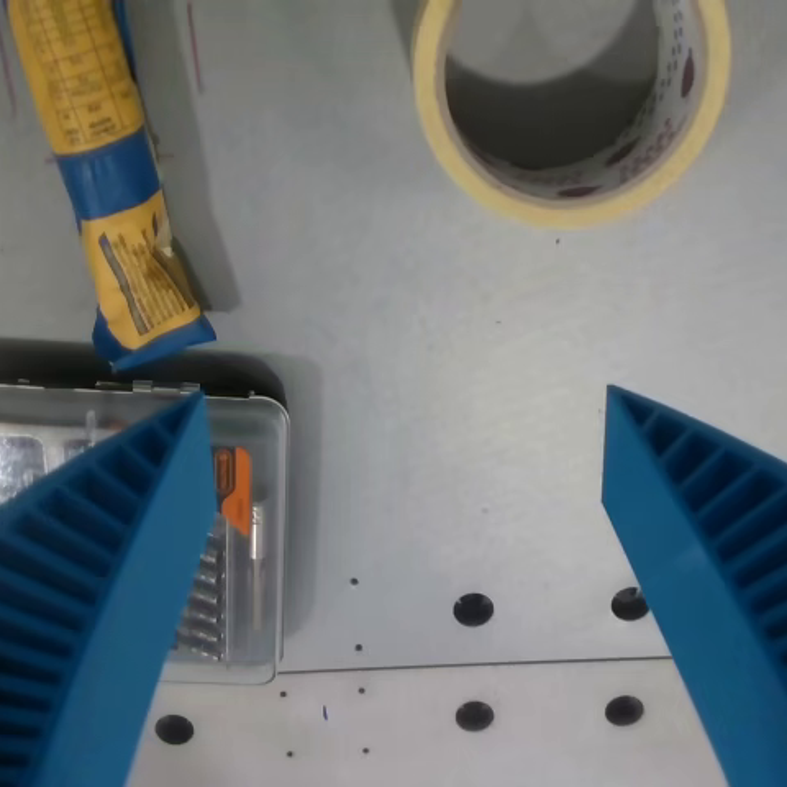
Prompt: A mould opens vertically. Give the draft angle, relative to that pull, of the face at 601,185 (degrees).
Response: ~3 deg

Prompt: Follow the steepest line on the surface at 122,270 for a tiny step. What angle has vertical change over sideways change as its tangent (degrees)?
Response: ~6 deg

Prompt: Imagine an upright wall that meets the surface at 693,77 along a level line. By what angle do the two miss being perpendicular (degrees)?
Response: ~84 deg

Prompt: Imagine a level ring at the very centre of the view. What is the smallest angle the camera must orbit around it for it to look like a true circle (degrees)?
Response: ~24 deg

